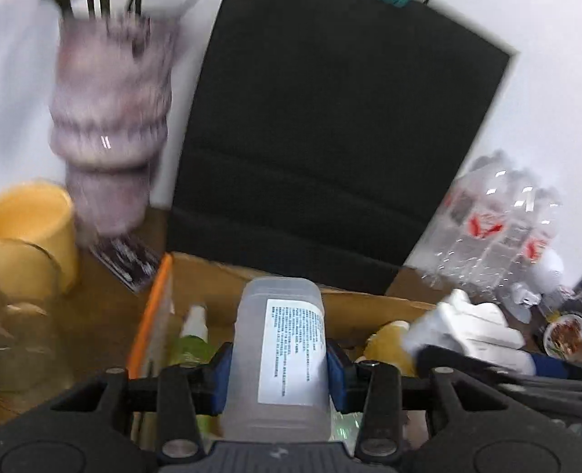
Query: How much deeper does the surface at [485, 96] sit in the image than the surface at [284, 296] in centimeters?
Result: 10.8 centimeters
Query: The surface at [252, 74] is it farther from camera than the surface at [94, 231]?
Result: No
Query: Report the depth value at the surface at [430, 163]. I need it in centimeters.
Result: 29.8 centimeters
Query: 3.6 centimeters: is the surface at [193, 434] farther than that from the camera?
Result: Yes
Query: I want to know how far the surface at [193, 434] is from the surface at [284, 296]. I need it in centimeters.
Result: 9.1 centimeters
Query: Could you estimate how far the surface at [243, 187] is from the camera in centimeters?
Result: 31.5 centimeters
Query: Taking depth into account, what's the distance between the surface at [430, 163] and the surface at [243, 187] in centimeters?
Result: 17.8 centimeters
